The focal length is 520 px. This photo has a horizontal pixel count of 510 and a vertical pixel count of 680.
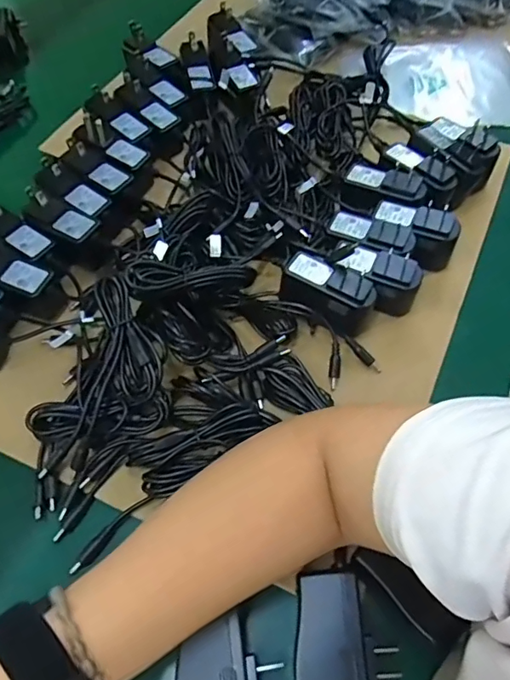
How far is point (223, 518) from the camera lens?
28.6cm

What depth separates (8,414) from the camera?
0.385 metres

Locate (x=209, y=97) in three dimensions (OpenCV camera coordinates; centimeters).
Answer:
(-4.4, -24.1, 52.8)

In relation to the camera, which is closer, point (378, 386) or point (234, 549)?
point (234, 549)

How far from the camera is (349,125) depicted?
53.3 centimetres

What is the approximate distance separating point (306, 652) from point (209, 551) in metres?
0.082

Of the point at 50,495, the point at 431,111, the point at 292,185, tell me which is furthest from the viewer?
the point at 431,111

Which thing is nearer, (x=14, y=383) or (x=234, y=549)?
(x=234, y=549)

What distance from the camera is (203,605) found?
0.268 metres

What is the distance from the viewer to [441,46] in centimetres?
63.4

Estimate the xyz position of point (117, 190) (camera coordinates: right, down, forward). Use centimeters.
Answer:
(-11.6, -12.7, 45.0)

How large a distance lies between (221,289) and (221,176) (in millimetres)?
141

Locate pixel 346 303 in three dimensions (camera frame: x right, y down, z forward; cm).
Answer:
(6.9, -2.7, 38.5)

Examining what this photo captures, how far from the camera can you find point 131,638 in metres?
0.247

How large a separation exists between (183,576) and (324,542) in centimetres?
8.0

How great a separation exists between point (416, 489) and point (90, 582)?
0.164 m

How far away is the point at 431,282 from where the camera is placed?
44.9 centimetres

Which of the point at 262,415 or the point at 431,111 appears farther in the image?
the point at 431,111

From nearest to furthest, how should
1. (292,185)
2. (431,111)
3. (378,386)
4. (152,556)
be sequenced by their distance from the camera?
(152,556)
(378,386)
(292,185)
(431,111)

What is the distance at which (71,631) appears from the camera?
215 mm

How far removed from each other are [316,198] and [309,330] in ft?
0.429

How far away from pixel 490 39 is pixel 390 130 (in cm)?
22.6

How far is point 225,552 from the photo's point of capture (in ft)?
0.919
